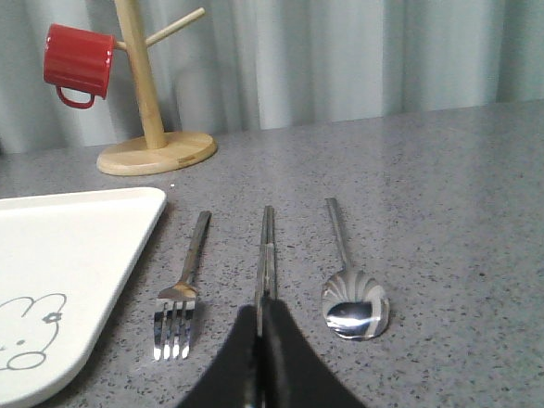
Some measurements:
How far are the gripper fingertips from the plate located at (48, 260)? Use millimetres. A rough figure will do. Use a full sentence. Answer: From the end effector fingertips to the plate it is 288 mm.
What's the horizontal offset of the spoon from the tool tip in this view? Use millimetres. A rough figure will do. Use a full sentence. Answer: The arm's lateral step to align the jaws with the spoon is 52 mm to the right.
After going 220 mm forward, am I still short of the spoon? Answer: no
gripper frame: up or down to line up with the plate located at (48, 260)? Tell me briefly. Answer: You'd move down.
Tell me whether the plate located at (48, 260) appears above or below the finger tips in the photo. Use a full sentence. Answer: The plate located at (48, 260) appears above the finger tips in the photo.
